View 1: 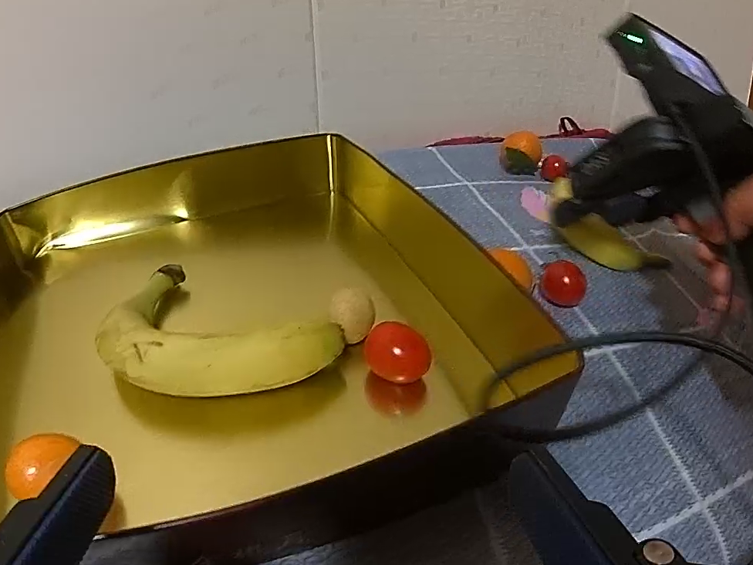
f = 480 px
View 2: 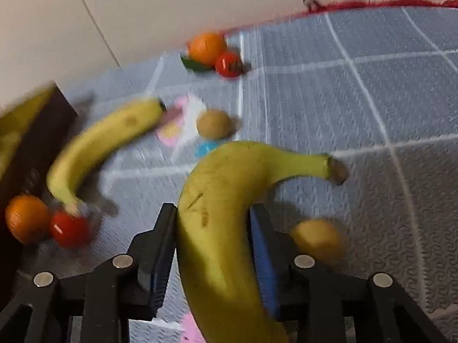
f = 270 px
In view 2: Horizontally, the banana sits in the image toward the left.
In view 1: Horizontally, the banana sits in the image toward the left.
